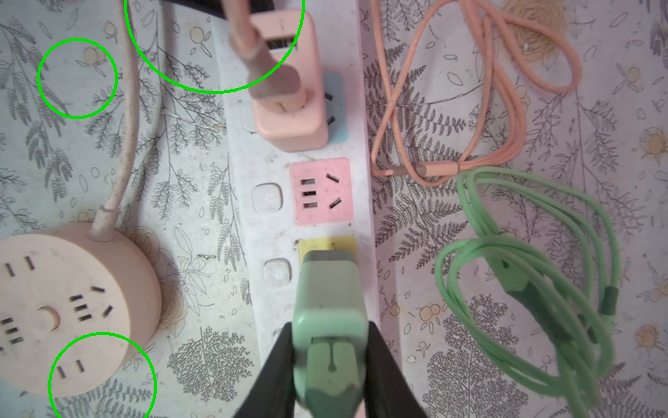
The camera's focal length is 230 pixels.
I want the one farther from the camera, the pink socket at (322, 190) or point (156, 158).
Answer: That's point (156, 158).
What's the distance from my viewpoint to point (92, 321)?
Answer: The depth is 143 millimetres.
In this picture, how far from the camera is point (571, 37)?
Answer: 154 millimetres or so.
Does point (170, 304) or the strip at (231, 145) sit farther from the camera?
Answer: Point (170, 304) is further away.
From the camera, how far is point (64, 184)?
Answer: 160 millimetres or so.
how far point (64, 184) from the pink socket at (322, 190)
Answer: It comes to 180 millimetres.
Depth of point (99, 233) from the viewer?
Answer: 147 millimetres or so.
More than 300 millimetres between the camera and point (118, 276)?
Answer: No
